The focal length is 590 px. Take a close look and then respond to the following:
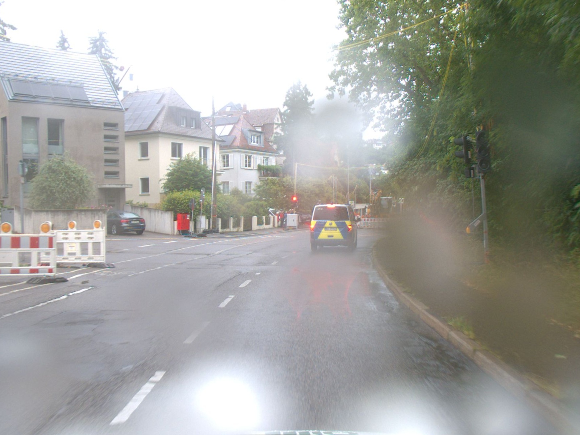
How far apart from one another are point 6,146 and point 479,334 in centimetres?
3861

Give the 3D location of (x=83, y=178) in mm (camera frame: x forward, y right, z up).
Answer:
(35911, -12774, 2268)

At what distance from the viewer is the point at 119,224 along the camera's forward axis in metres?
35.0

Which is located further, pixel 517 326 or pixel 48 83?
pixel 48 83

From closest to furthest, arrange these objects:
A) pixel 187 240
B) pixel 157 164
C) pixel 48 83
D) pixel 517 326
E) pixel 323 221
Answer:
pixel 517 326 < pixel 323 221 < pixel 187 240 < pixel 48 83 < pixel 157 164

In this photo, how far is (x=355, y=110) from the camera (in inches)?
1300

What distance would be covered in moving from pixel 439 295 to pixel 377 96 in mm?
23101

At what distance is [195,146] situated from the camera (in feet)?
181

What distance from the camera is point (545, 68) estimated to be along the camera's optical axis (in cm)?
1008

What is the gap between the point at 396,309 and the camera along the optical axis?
9.58 meters

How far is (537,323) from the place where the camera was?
7678 millimetres

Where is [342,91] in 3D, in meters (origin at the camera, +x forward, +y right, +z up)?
(32.59, 2.93, 6.71)

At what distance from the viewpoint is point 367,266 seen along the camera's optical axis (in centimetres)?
1776

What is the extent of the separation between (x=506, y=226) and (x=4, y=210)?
29.1m

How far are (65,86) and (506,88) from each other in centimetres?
3673

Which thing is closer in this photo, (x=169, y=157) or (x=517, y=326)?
(x=517, y=326)

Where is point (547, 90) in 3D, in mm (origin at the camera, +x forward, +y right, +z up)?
(9850, 4305, 2026)

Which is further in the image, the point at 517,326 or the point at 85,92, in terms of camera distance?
the point at 85,92

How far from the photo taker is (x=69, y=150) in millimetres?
39747

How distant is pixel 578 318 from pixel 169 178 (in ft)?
144

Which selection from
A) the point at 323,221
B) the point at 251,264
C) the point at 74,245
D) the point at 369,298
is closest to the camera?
the point at 369,298

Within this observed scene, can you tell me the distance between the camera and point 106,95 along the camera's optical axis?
42456 mm

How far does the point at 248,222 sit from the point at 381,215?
14.8 meters
